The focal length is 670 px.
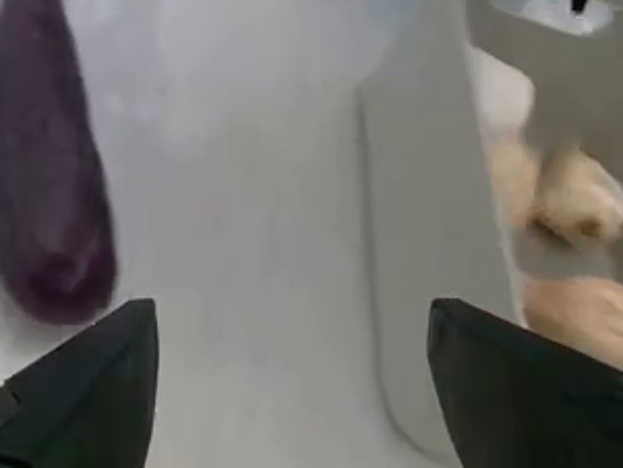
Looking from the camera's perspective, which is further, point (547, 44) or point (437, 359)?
point (547, 44)

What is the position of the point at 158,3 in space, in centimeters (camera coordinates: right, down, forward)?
(-6.7, -10.1, 28.6)

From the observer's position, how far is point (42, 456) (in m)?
0.058

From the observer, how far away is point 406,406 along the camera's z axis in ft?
0.750

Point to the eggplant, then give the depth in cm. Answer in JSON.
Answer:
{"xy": [46, 197], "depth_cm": 17.9}

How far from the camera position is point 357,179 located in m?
0.287

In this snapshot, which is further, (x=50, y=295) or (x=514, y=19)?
(x=514, y=19)

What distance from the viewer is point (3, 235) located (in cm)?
17.4

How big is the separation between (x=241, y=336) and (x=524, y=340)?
149mm

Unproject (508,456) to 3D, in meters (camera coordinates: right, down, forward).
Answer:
(0.024, 0.028, 0.087)

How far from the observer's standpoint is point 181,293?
22.6cm

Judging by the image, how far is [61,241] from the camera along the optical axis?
6.92 inches

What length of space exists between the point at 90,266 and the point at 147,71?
11.2 centimetres

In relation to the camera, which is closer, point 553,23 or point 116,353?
point 116,353

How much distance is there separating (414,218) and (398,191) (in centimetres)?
2.0

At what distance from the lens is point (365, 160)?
0.966 ft

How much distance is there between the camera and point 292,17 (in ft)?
1.051

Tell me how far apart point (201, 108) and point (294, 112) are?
43mm
